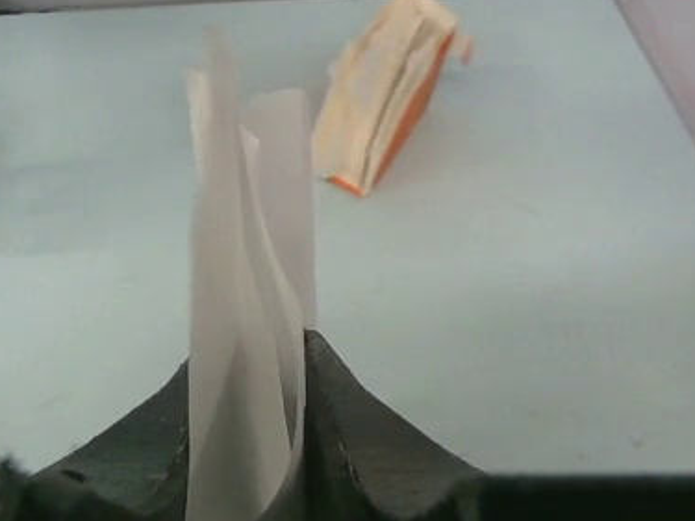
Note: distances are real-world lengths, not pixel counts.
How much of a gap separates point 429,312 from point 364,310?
56mm

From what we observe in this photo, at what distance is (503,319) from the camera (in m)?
0.634

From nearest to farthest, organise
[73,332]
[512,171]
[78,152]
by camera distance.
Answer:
[73,332] < [78,152] < [512,171]

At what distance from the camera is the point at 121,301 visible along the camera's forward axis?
0.580 m

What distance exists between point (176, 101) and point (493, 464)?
43.6cm

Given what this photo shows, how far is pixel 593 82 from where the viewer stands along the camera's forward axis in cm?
80.0

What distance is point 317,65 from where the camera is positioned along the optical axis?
748 millimetres

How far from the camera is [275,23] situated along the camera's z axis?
30.30 inches

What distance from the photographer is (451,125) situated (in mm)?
737

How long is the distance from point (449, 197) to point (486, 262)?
73 millimetres

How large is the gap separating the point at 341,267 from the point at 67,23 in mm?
391

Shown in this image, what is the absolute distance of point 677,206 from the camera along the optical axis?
2.389ft

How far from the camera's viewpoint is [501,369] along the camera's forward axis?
0.610 meters

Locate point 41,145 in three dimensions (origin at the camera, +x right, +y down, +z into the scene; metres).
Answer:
(-0.282, -0.106, 0.643)

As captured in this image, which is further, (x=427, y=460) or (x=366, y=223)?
(x=366, y=223)

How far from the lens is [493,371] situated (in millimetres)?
608

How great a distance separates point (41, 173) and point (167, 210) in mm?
121

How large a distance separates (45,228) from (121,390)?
16.4cm

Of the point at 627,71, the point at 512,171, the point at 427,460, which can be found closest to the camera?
the point at 427,460

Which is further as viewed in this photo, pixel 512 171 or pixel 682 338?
pixel 512 171

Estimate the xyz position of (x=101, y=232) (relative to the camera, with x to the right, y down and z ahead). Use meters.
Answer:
(-0.213, -0.024, 0.609)

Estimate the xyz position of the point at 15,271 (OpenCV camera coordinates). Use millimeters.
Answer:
(-276, 9, 578)
